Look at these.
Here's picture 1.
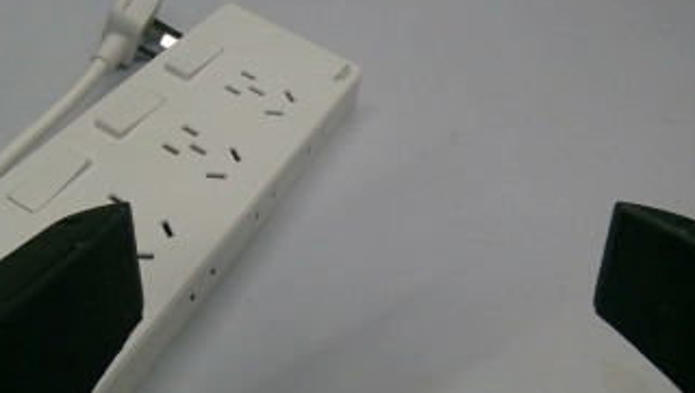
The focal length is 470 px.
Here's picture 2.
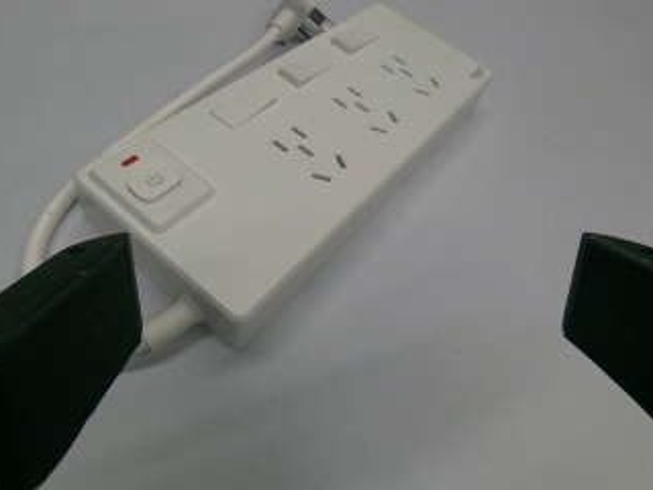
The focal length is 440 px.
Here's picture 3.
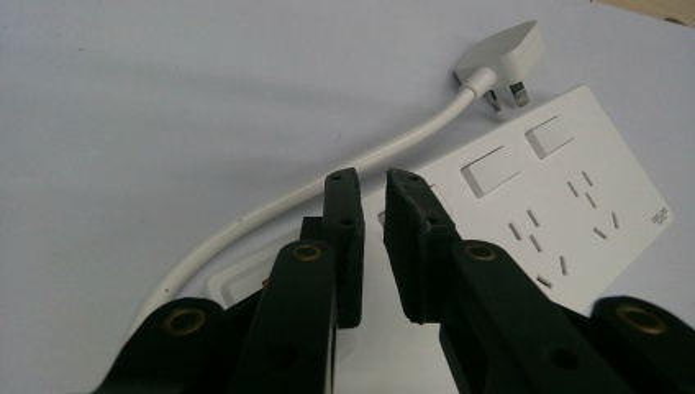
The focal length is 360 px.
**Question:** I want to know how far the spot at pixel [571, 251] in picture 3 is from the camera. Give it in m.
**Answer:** around 0.152 meters

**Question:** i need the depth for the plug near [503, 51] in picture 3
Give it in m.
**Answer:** around 0.166 meters

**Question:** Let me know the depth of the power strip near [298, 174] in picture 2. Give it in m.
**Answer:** around 0.181 meters

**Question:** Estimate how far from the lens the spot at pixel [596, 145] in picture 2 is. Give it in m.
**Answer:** around 0.280 meters

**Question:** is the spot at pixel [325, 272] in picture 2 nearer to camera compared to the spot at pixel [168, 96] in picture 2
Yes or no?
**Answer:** yes

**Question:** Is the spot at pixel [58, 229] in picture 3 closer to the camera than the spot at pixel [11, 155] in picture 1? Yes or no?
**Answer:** yes

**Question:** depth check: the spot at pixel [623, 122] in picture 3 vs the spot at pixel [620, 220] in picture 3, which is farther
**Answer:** the spot at pixel [623, 122] in picture 3

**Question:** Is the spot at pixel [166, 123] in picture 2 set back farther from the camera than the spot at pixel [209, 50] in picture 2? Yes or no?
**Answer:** no

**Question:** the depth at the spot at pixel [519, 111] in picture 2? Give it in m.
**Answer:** around 0.281 meters

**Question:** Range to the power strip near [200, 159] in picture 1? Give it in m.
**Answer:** around 0.192 meters

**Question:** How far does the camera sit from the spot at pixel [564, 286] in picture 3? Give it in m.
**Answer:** around 0.146 meters

